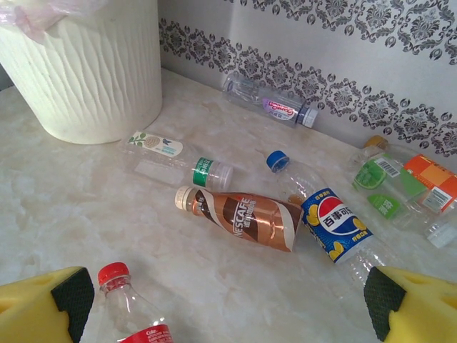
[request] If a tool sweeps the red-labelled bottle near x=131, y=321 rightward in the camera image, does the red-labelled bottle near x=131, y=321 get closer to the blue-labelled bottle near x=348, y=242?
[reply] yes
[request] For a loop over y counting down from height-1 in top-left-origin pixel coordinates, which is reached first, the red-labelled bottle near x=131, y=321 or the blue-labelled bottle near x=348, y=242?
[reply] the red-labelled bottle
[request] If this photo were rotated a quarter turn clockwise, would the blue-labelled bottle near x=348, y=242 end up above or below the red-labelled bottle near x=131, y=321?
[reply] below
